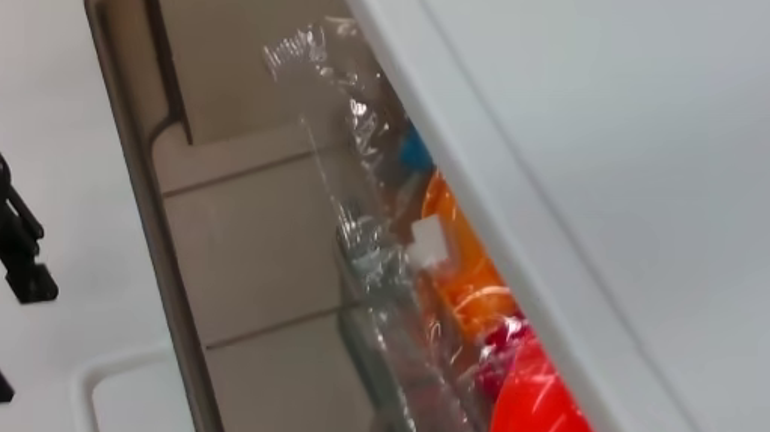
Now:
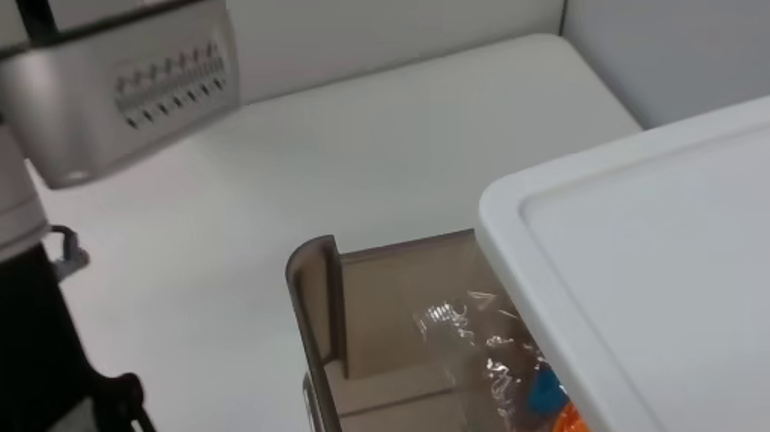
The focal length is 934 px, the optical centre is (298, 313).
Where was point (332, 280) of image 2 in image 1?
[153, 14]
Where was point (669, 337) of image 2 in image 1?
[552, 55]
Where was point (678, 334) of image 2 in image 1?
[563, 50]
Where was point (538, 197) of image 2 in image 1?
out of view
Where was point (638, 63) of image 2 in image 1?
out of view
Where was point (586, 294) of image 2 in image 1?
[453, 4]
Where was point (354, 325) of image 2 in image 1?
[190, 70]
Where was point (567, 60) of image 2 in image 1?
out of view
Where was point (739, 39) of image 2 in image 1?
out of view
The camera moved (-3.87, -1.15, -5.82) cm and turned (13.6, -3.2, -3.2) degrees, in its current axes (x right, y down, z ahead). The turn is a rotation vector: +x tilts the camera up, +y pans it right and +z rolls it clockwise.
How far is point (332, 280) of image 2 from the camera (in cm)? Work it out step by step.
Same point in image 1: (153, 14)
Lens distortion: small
With the camera's turn undone = (153, 14) rotated by (-13.6, 3.2, 3.2) degrees = (222, 241)
Shift in x = 222 - 332 = -110 px
Pixels from centre = 222 - 298 = -76 px
Depth = (focal length × move right - pixels from centre × move ahead) / shift = (934 × (-3.87) - (-76) × (-5.82)) / (-110) = (-3614.58 - 442.32) / (-110) = -4056.9 / (-110) = 36.9 cm
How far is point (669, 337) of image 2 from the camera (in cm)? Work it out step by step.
Same point in image 1: (552, 55)
Lens distortion: small
With the camera's turn undone = (552, 55) rotated by (-13.6, 3.2, 3.2) degrees = (607, 296)
Shift in x = 607 - 669 = -62 px
Pixels from centre = 607 - 298 = 309 px
Depth = (focal length × move right - pixels from centre × move ahead) / shift = (934 × (-3.87) - 309 × (-5.82)) / (-62) = (-3614.58 - (-1798.38)) / (-62) = -1816.2 / (-62) = 29.3 cm
